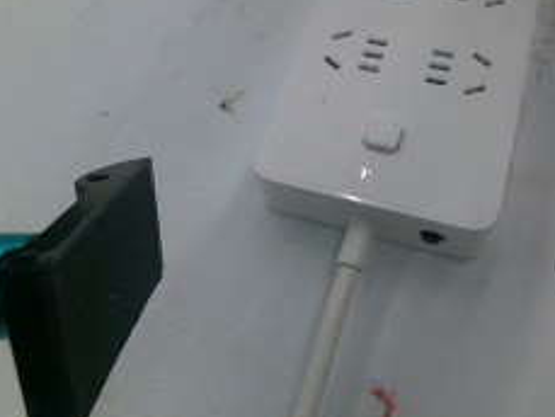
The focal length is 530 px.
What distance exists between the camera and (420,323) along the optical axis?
0.600ft

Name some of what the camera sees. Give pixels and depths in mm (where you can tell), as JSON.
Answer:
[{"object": "white power strip", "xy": [410, 37], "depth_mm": 196}, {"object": "white cable", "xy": [325, 355]}]

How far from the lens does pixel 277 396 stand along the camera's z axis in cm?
18.2

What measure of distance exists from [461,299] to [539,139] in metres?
0.074

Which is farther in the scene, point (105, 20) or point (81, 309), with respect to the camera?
point (105, 20)

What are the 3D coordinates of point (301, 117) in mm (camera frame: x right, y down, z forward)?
(9, -33, 190)

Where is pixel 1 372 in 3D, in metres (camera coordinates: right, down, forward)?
(-0.101, 0.060, 0.203)

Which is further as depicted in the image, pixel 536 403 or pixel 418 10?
pixel 418 10

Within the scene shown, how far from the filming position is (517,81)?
7.13 inches

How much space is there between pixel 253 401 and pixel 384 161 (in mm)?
93

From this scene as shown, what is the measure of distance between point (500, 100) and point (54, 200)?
7.24 inches

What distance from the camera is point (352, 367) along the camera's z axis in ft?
0.595

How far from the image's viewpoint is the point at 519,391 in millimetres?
168

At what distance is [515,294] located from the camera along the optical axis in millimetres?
180

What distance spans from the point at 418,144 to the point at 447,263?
0.150 feet

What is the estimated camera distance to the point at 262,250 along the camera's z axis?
0.670ft

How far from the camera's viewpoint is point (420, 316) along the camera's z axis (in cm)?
18.4

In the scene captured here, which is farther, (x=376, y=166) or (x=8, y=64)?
(x=8, y=64)
